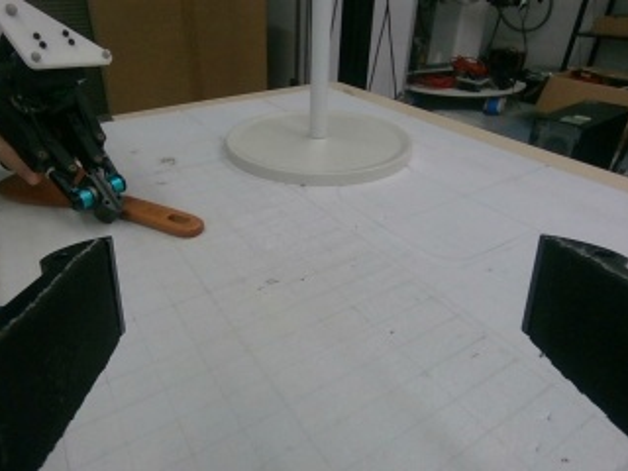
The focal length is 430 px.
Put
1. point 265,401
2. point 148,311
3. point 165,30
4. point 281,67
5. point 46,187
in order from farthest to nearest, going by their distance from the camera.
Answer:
point 281,67 > point 165,30 > point 46,187 > point 148,311 > point 265,401

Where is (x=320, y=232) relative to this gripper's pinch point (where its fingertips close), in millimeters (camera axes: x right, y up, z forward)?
(6, 9, 224)

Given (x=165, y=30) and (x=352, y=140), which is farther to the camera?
(x=165, y=30)

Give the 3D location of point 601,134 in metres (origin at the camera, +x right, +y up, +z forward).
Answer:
(1.063, 0.376, 1.674)

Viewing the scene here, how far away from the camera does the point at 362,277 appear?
0.290 m

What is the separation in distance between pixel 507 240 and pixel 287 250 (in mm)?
167

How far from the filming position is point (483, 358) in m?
0.234

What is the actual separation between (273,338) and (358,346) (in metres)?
0.047

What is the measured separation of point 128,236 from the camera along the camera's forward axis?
32.2 centimetres

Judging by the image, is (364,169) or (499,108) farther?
(499,108)

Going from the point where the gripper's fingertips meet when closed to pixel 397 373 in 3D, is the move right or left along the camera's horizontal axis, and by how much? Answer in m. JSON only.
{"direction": "right", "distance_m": 0.044}

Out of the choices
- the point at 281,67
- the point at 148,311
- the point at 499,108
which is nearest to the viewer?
the point at 148,311

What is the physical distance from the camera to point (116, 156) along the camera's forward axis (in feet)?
1.509

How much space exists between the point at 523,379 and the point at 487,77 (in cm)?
325.7

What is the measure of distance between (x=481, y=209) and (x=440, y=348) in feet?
0.586

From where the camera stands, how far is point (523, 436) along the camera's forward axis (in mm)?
197

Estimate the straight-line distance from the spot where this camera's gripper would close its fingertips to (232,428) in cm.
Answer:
11.9

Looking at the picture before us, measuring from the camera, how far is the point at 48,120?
311 mm

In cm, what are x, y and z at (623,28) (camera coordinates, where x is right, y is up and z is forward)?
(195.8, 131.9, 288.5)

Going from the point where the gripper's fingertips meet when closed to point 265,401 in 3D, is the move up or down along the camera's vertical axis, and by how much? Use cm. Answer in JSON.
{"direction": "down", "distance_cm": 7.4}

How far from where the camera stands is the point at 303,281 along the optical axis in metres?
0.284

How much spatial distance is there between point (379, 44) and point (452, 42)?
1.750 m

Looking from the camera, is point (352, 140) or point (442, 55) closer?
point (352, 140)

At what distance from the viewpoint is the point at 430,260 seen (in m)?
0.311

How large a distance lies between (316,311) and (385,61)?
1.715m

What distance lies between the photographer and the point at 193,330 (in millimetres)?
241

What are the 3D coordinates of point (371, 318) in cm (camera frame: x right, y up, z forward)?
(3.4, -4.9, 25.6)
